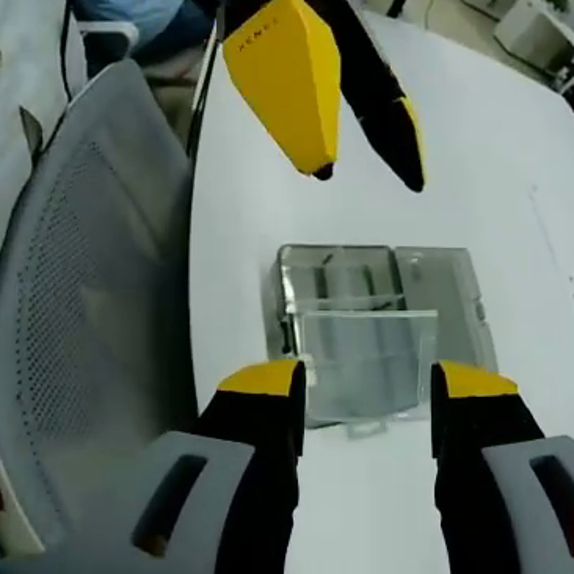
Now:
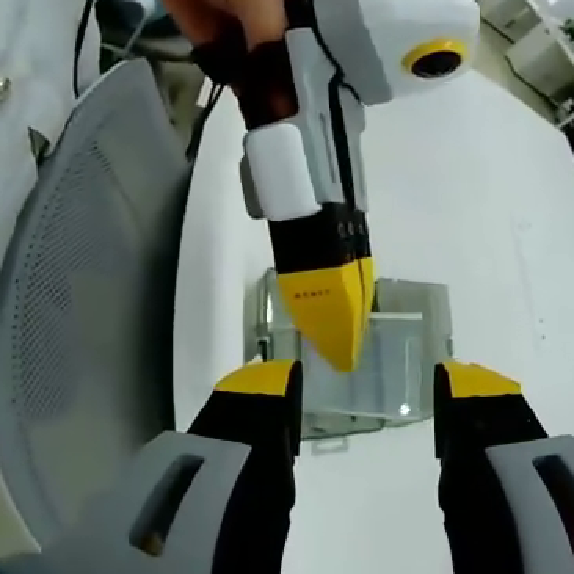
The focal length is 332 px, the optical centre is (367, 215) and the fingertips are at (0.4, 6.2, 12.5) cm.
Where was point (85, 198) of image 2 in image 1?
[87, 194]
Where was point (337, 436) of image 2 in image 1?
[372, 418]
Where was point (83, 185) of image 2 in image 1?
[84, 181]
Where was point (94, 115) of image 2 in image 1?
[88, 114]
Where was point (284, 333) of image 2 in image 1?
[305, 315]
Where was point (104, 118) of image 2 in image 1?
[99, 116]
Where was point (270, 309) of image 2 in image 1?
[288, 288]
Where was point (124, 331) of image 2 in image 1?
[139, 330]
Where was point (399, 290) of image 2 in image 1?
[421, 260]
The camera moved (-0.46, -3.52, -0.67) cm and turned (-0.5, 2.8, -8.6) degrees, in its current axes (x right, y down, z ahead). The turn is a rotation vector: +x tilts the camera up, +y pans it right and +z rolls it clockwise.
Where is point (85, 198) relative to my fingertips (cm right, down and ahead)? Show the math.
Match in image 1: (87, 194)
Lens distortion: too large to triangulate
Depth: about 17.4 cm
Right of the camera: about -20.3 cm
Down from the camera: about -1.2 cm
From the fingertips = (right, down, depth) - fingertips = (-20.3, -1.2, 17.4) - (0.4, 6.2, 12.5) = (-20.7, -7.4, 4.9) cm
Between the fingers? no
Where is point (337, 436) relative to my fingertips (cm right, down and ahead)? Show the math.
Match in image 1: (372, 418)
Lens distortion: too large to triangulate
Depth: about 25.3 cm
Right of the camera: about -2.7 cm
Down from the camera: about 20.2 cm
From the fingertips = (right, down, depth) - fingertips = (-2.7, 20.2, 25.3) - (0.4, 6.2, 12.5) = (-3.1, 14.0, 12.8) cm
Between the fingers? no
